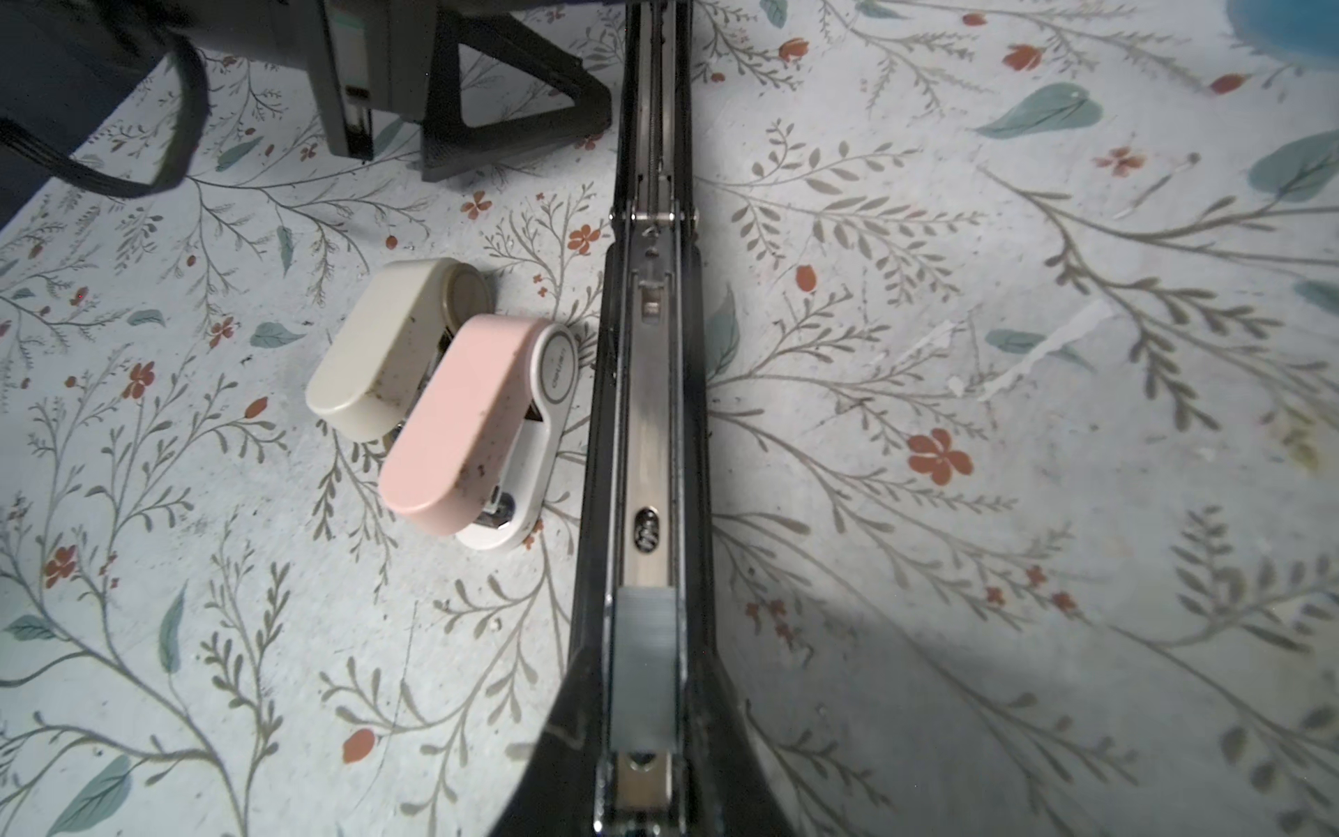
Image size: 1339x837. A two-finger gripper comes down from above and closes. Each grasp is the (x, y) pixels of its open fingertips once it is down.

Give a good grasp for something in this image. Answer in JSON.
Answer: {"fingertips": [[457, 589], [559, 302]]}

